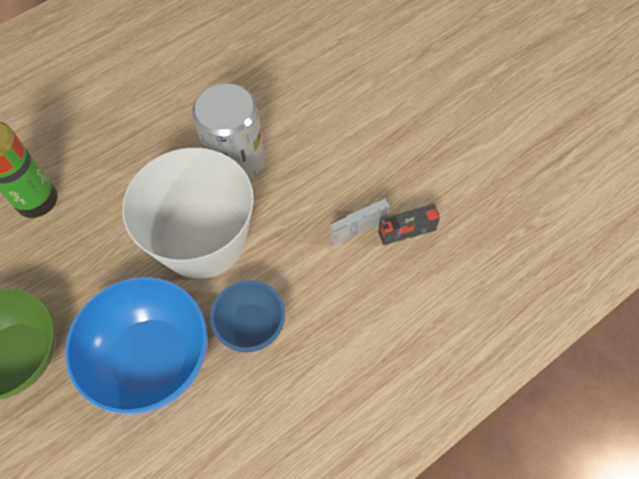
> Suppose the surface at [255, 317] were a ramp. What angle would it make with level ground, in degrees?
0°
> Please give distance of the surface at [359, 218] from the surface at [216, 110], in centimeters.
20.5 centimetres
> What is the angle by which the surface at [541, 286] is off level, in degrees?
0°
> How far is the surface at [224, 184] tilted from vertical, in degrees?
12°
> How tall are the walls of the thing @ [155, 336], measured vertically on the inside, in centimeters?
4.8 centimetres
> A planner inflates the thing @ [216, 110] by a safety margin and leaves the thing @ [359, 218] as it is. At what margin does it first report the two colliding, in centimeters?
12.7 centimetres
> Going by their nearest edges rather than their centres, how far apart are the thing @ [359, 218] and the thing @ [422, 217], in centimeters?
0.8 centimetres
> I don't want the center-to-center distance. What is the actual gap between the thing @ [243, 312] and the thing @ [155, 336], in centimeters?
0.6 centimetres
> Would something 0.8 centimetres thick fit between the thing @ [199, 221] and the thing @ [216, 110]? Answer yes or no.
yes
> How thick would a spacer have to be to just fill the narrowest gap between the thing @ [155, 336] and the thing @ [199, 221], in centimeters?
1.7 centimetres
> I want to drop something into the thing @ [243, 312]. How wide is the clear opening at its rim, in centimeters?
7.3 centimetres
